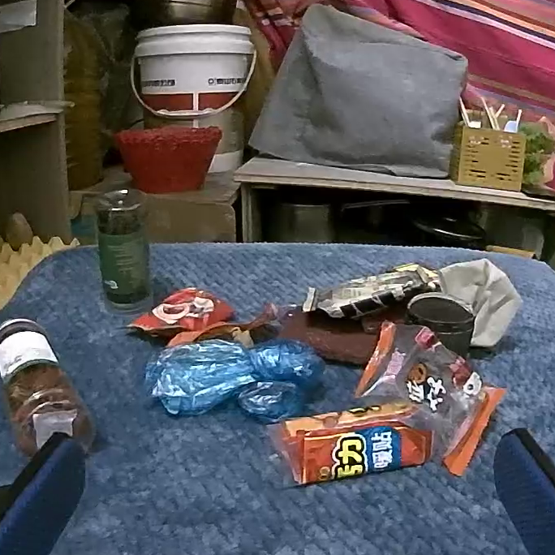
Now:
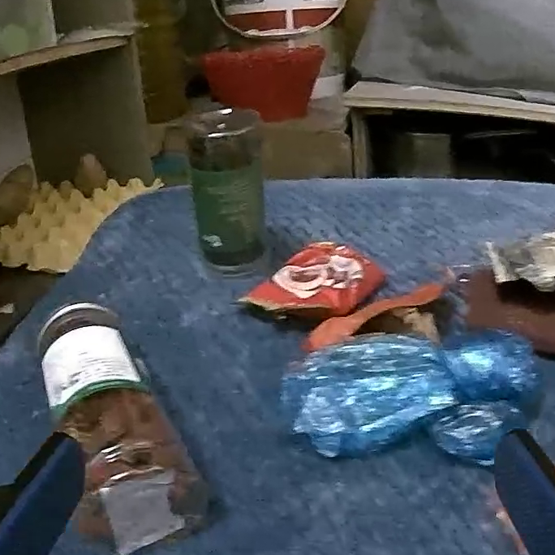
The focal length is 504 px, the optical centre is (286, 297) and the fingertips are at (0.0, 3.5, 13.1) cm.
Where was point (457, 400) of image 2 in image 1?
[255, 379]
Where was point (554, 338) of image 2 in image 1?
[342, 350]
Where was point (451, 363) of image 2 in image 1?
[253, 356]
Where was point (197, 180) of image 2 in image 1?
[102, 240]
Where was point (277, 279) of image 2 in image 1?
[155, 312]
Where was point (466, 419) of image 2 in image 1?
[260, 391]
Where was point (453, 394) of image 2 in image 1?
[252, 375]
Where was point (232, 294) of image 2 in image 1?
[123, 322]
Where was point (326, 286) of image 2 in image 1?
[187, 316]
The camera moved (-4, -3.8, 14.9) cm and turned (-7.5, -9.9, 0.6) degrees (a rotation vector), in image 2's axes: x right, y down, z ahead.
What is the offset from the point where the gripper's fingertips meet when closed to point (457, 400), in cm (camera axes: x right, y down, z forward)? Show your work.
Same point in image 1: (255, 379)
Lens distortion: too large to triangulate
Depth ~ 23.0 cm
Right of the camera ~ 8.3 cm
Down from the camera ~ 4.9 cm
From the fingertips = (right, down, depth) - fingertips = (8.3, 4.9, 23.0) - (0.0, 3.5, 13.1) = (8.3, 1.4, 9.9) cm
If I closed now, would that point be between the fingertips? no
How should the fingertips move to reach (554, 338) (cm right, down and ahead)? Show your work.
Same point in image 1: (342, 350)
Lens distortion: too large to triangulate
Depth ~ 27.7 cm
Right of the camera ~ 16.5 cm
Down from the camera ~ 2.5 cm
From the fingertips = (right, down, depth) - fingertips = (16.5, 2.5, 27.7) - (0.0, 3.5, 13.1) = (16.5, -1.0, 14.6) cm
If I closed now, would that point be between the fingertips? no
